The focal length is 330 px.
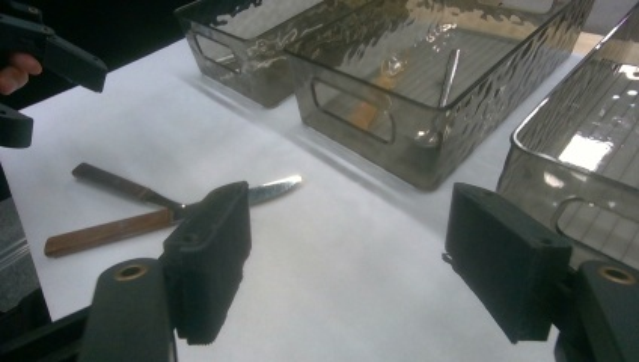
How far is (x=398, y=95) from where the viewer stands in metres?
0.204

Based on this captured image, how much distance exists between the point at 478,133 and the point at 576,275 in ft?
0.673

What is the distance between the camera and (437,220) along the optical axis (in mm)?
229

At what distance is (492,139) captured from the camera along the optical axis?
27.3cm

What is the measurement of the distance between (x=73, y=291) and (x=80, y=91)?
326 millimetres

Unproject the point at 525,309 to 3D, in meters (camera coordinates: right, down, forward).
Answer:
(0.045, 0.028, 0.071)

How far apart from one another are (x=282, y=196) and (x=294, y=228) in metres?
0.034

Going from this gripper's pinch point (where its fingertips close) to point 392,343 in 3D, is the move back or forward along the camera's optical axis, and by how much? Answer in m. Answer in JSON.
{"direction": "forward", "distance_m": 0.068}

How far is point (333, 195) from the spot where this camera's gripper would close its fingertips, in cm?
14.5

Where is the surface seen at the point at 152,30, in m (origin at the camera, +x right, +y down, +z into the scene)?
(-0.314, -0.284, 0.616)

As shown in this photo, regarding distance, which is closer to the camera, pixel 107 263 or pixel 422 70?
pixel 107 263

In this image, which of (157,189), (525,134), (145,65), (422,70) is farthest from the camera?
(145,65)

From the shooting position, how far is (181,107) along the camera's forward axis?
1.240 ft

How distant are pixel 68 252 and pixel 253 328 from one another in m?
0.168

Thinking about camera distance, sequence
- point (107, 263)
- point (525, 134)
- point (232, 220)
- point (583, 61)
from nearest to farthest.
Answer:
point (232, 220)
point (525, 134)
point (583, 61)
point (107, 263)

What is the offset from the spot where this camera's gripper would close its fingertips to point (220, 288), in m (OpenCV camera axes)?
(-0.031, 0.018, -0.038)

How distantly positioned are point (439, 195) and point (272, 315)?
14.5cm

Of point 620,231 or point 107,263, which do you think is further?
point 107,263

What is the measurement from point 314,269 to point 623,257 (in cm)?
16.3

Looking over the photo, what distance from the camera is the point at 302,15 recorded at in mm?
321

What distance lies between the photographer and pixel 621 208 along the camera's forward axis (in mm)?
143

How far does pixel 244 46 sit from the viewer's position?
298 mm

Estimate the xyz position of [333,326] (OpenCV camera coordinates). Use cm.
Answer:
(0.9, 8.5, 19.0)

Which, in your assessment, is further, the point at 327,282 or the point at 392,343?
the point at 327,282

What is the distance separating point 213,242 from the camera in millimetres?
70

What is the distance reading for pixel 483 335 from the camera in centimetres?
17.6

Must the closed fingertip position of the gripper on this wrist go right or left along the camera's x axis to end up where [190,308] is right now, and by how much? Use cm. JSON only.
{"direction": "left", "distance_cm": 3.6}
